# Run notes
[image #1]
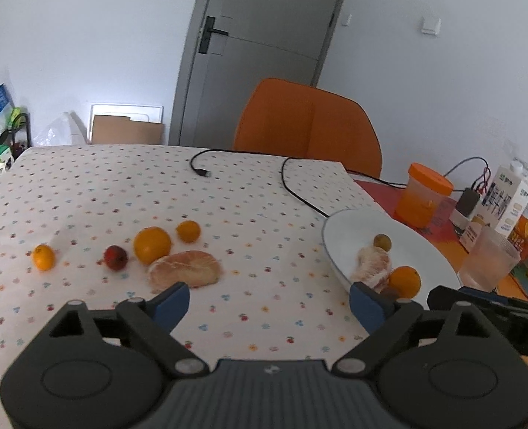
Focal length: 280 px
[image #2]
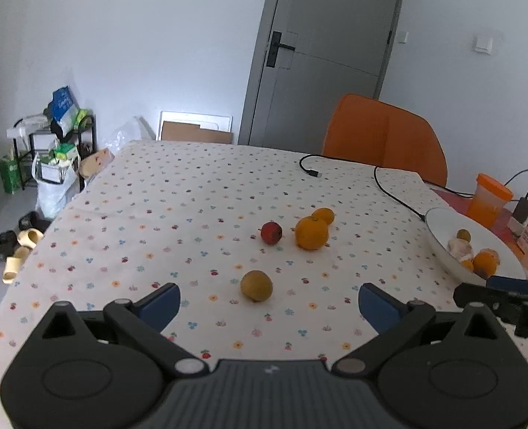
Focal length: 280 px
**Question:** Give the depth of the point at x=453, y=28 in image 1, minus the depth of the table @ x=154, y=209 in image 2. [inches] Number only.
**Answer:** 15

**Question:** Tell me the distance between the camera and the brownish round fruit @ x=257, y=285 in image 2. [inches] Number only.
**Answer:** 9

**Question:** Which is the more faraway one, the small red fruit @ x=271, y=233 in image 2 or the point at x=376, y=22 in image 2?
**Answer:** point at x=376, y=22 in image 2

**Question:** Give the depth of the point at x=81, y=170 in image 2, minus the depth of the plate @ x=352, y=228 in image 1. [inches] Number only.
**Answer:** 41

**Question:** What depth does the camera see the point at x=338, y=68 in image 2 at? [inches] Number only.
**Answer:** 62

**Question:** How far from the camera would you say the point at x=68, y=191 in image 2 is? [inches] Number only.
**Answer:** 52

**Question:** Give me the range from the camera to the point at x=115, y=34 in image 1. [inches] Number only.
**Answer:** 46

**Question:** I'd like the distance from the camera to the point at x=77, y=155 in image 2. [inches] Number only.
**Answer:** 52

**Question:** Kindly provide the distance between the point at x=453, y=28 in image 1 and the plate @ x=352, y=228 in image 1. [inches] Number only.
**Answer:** 41

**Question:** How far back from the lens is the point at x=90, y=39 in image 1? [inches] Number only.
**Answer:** 44

